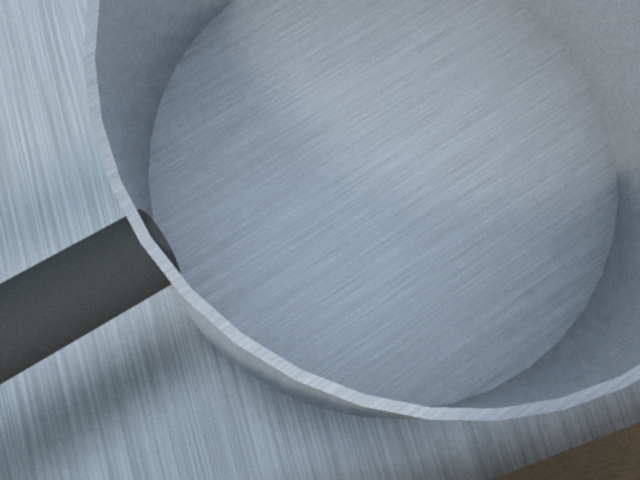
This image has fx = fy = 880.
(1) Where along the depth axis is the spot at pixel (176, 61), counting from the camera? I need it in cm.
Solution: 34.7 centimetres
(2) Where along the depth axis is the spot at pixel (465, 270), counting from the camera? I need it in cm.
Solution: 34.2 centimetres
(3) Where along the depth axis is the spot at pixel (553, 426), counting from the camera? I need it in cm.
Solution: 33.6 centimetres
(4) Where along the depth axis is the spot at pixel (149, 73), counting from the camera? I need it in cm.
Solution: 31.5 centimetres
